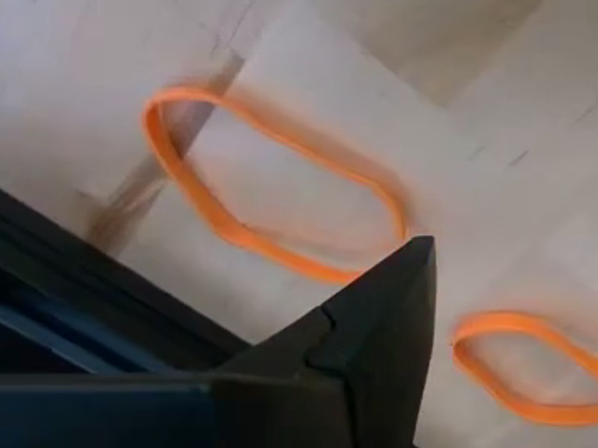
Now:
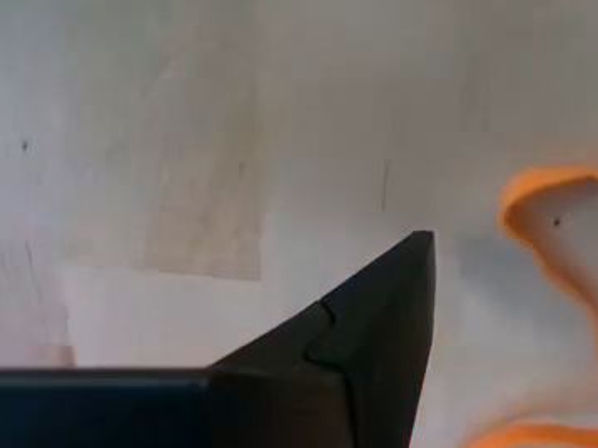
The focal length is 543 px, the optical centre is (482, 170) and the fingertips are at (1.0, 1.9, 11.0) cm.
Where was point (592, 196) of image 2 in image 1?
out of view
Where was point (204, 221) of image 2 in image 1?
[438, 40]
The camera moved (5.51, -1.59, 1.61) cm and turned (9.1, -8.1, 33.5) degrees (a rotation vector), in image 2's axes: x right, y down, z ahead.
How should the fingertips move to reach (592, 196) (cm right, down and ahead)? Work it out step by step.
Match in image 1: out of view, so can't triangulate
Depth by eye ≈ 10.8 cm
Right of the camera = (x - centre x) · depth / focal length = (592 - 482) · 10.8 / 543 = 2.2 cm
Down from the camera = (y - centre y) · depth / focal length = (196 - 170) · 10.8 / 543 = 0.5 cm
Offset = (right, down, depth) - fingertips = (2.2, 0.5, 10.8) - (1.0, 1.9, 11.0) = (1.2, -1.4, -0.2) cm
Between the fingers? maybe
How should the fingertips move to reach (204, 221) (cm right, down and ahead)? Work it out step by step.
Match in image 1: (438, 40)
Lens distortion: small
Without the rotation = (438, 40) rotated by (-9.1, 8.1, -33.5) degrees = (473, 147)
Parallax in x = 473 - 204 = 269 px
Pixels from centre = 473 - 482 = -9 px
Depth = (focal length · move right - pixels from centre · move ahead) / parallax = (543 · 5.51 - (-9) · 1.61) / 269 = (2991.93 - (-14.49)) / 269 = 3006.42 / 269 = 11.2 cm
Right of the camera = (x - centre x) · depth / focal length = (204 - 482) · 11.2 / 543 = -5.7 cm
Down from the camera = (y - centre y) · depth / focal length = (221 - 170) · 11.2 / 543 = 1.1 cm
Offset = (right, down, depth) - fingertips = (-5.7, 1.1, 11.2) - (1.0, 1.9, 11.0) = (-6.7, -0.8, 0.2) cm
Between the fingers? no
